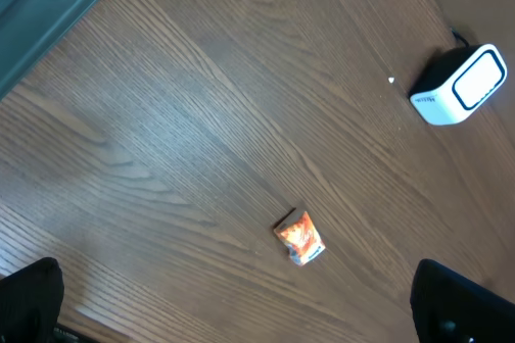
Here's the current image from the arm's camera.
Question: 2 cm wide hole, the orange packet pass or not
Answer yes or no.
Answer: no

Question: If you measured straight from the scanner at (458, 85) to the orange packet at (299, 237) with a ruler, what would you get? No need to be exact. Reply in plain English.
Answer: distance from the scanner to the orange packet is roughly 36 cm

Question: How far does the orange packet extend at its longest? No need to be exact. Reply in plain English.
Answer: The span of the orange packet along its longest direction is 8 cm.

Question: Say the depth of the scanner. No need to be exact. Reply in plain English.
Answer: From where the picture was taken, the scanner is about 53 cm away.

